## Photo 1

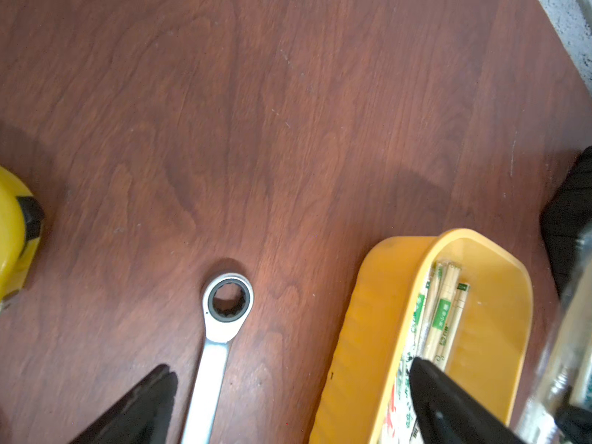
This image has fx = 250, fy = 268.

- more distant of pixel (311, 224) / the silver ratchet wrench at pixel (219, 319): Pixel (311, 224).
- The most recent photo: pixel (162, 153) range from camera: 142 mm.
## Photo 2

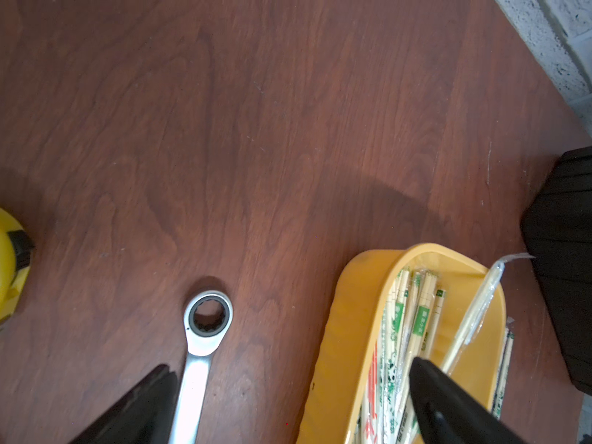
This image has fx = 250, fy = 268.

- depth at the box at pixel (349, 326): 177 mm.
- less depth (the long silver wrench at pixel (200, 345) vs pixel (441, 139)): The long silver wrench at pixel (200, 345).
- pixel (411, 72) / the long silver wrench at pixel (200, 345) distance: 301 mm.
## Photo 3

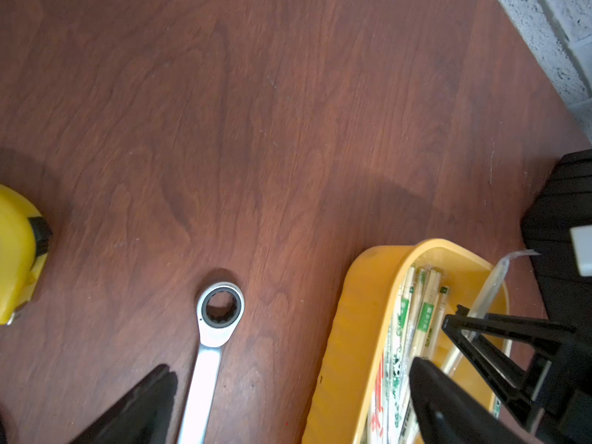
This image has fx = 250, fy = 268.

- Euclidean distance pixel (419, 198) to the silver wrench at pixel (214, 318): 226 mm.
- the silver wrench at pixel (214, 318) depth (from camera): 169 mm.
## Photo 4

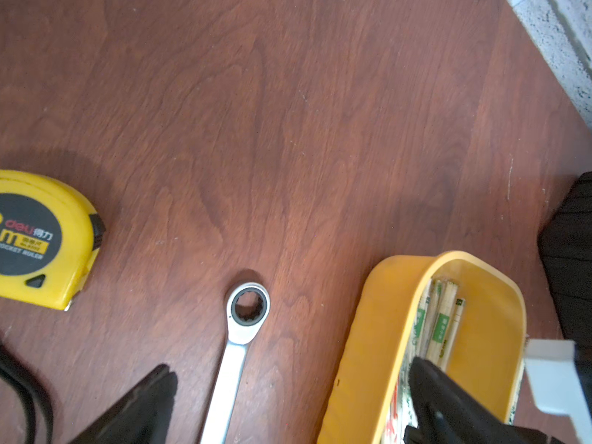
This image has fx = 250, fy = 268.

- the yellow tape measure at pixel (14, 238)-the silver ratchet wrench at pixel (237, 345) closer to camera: The yellow tape measure.
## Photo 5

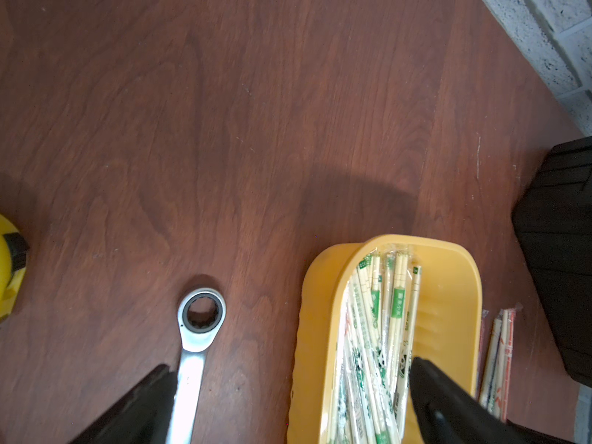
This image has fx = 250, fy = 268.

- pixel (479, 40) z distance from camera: 329 mm.
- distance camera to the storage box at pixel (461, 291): 237 mm.
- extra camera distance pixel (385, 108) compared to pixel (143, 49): 95 mm.
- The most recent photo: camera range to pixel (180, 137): 171 mm.
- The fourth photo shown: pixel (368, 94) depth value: 226 mm.
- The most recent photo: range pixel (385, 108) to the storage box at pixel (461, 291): 185 mm.
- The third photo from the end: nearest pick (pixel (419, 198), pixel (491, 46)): Pixel (419, 198).
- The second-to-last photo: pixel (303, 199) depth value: 201 mm.
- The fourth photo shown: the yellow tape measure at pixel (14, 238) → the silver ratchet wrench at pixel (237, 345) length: 129 mm.
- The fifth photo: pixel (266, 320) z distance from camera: 199 mm.
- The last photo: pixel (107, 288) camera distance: 153 mm.
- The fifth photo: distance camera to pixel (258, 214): 195 mm.
